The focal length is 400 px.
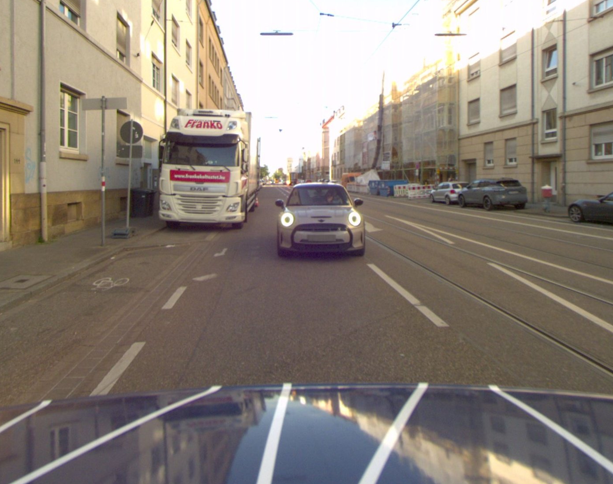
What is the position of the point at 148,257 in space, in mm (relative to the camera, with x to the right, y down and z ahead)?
(-3376, 309, 8509)

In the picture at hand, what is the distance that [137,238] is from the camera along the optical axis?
10441 mm

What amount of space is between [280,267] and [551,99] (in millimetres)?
20392

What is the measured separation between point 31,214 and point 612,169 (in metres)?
21.4

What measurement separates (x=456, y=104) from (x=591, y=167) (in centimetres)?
1350

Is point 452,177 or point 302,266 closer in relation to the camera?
point 302,266

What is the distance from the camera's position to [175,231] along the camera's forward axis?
1240 cm

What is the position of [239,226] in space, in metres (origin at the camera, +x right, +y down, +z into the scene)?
(-2.01, -0.49, 11.74)

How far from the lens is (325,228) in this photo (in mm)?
7342

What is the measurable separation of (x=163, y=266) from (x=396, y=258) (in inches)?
183

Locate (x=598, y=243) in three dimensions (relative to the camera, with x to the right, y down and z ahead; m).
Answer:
(7.24, -0.01, 10.50)

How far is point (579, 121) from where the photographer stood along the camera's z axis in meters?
19.2

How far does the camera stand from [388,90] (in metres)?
42.1

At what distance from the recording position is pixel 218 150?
445 inches

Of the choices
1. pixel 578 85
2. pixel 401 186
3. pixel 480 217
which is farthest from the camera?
pixel 401 186

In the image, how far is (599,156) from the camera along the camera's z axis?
61.7ft

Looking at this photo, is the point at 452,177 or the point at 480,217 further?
the point at 452,177

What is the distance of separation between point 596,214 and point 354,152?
47.8 metres

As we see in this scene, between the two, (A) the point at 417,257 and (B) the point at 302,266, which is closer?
(B) the point at 302,266

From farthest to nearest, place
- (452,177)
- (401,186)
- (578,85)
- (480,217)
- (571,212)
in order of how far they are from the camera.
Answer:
(401,186), (452,177), (578,85), (480,217), (571,212)

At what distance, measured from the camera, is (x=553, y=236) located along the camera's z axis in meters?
11.7

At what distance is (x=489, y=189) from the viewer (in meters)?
20.4

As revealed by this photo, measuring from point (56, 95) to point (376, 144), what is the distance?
4197cm
